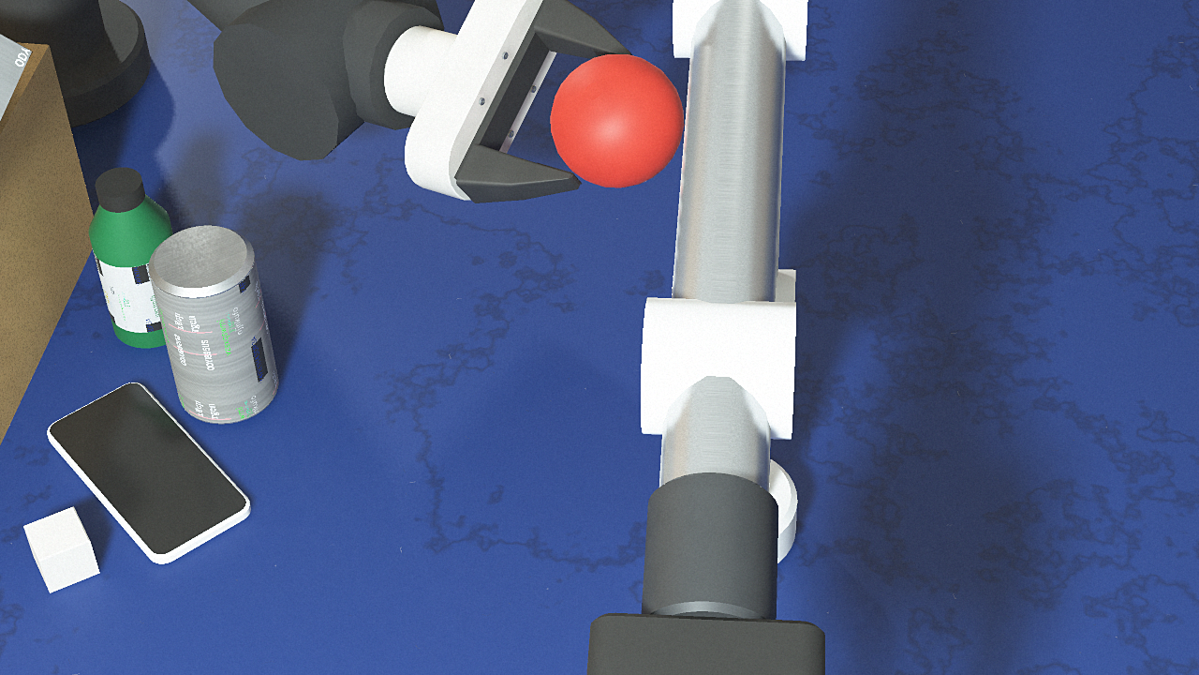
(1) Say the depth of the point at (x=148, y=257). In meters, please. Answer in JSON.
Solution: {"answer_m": 1.42}
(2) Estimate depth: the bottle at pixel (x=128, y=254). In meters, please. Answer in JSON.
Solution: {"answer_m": 1.41}
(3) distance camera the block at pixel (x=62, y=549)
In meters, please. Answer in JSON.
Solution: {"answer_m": 1.30}
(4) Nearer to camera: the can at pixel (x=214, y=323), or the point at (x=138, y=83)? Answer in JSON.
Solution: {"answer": "can at pixel (x=214, y=323)"}
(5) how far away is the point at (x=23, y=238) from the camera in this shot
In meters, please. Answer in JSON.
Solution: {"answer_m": 1.42}
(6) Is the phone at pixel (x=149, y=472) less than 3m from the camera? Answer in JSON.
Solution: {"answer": true}
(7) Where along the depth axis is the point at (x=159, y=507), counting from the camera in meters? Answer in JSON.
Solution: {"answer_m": 1.36}
